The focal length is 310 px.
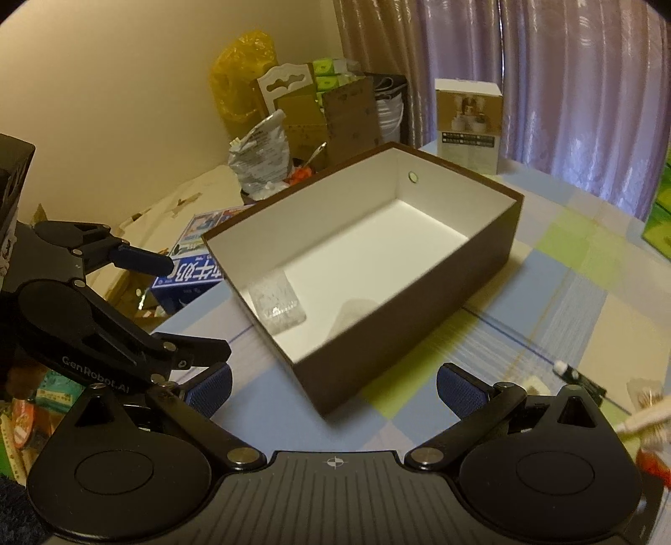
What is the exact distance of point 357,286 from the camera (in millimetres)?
401

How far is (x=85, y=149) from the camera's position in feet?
3.134

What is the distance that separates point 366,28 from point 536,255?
5.208 feet

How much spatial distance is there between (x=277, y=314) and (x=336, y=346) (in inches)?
6.12

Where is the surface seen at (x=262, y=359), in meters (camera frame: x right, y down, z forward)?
(-0.081, 0.087, 0.351)

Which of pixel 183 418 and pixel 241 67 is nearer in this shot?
pixel 183 418

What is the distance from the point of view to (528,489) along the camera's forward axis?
0.039 meters

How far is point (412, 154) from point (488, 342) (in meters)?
0.295

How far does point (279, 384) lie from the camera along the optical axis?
0.326 metres

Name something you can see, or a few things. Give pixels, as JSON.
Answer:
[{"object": "white brush", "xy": [646, 419]}]

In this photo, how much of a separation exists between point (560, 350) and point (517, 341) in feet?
0.188

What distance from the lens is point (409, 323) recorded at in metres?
0.284

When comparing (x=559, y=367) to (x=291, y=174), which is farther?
(x=291, y=174)

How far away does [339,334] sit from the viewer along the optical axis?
0.734 feet

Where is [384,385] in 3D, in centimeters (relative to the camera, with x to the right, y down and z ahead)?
(5.3, 10.2, 30.5)

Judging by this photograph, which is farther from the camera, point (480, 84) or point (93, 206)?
point (93, 206)

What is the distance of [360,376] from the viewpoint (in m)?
0.287

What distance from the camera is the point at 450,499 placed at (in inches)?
1.67
